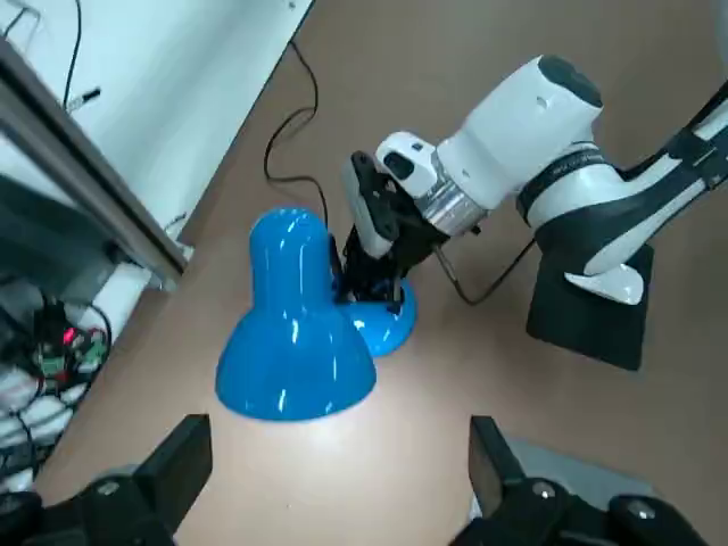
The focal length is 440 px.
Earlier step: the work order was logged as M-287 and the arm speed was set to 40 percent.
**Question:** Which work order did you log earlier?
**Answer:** The work order I logged was M-287.

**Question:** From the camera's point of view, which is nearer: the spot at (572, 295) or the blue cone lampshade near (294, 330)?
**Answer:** the blue cone lampshade near (294, 330)

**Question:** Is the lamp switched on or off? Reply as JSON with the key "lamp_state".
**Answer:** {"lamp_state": "on"}

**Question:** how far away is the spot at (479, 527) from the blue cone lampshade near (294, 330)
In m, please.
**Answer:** 0.223 m

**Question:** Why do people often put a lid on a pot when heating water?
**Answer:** A lid keeps the heat in, so the water boils sooner.

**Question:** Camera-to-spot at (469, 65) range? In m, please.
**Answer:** 0.794 m

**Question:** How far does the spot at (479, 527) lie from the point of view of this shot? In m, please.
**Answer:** 0.077 m

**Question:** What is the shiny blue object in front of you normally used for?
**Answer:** Lighting up a desk

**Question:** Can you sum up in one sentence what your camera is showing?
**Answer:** A white and black robot arm is reaching down to a glossy blue desk lamp on a brown surface, with cables and electronics off to the left and two black gripper fingers at the bottom edge.

